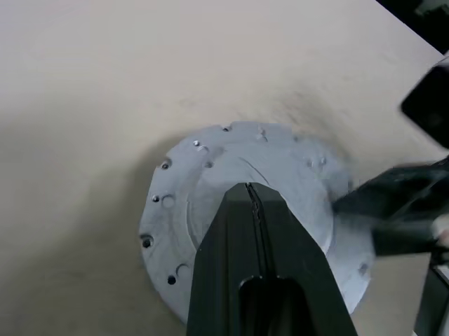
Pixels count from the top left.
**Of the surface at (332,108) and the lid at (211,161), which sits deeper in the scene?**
the surface at (332,108)

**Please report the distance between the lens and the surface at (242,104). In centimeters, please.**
20.8 cm

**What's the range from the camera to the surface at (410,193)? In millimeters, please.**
116 mm

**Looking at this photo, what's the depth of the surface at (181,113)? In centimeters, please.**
17.8 cm

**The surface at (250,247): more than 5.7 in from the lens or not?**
nope

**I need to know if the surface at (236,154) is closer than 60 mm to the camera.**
nope

